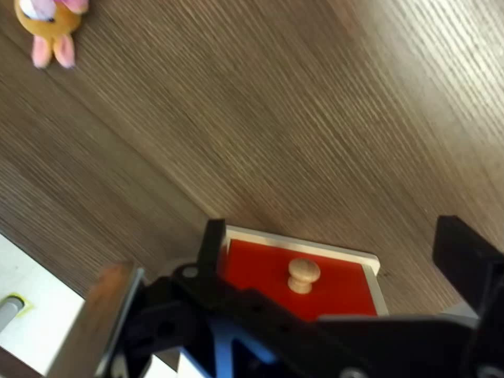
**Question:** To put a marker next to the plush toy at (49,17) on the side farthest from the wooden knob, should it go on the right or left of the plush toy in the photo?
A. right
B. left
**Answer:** B.

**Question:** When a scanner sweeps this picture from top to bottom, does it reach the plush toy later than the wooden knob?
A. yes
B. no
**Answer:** B.

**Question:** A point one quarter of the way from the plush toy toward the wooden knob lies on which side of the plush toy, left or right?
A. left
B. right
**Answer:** B.

